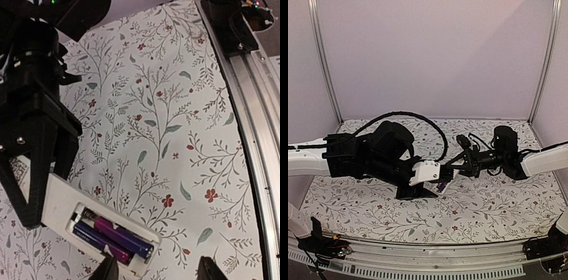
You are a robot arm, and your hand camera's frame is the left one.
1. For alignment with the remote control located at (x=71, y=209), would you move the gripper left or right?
left
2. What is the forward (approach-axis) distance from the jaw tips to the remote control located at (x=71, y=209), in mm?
51
